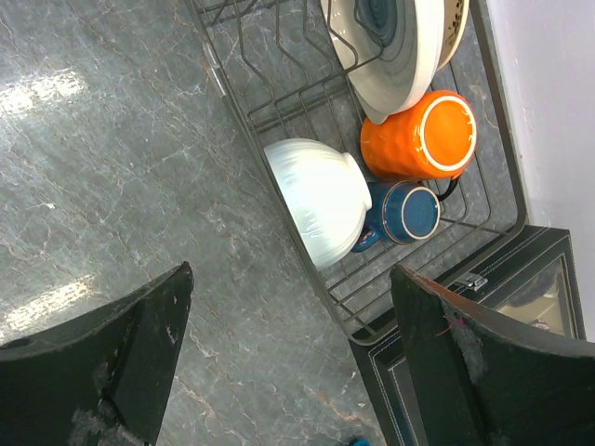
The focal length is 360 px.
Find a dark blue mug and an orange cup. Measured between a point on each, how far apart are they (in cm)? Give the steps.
Dark blue mug: at (403, 216), depth: about 33.5 cm
Orange cup: at (426, 141), depth: about 33.2 cm
Offset across the image: about 7.1 cm
Depth offset = 33.5 - 33.2 = 0.3 cm
Total distance = sqrt(offset across the image^2 + depth offset^2) = sqrt(7.1^2 + 0.3^2) = 7.1 cm
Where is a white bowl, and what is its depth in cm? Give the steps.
Location: (321, 181)
Edge pixels: (302, 140), (350, 248)
Span in pixels = sqrt((350 - 302)^2 + (248 - 140)^2) = 118 px
True span: about 9.6 cm
Distance = focal length * true span / span in pixels = 360 * 9.6 / 118 = 29.3 cm
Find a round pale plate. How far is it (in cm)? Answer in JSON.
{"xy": [389, 84], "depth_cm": 32.9}
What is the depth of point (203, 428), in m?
0.383
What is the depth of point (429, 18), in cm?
23.3
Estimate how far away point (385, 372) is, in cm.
39.0
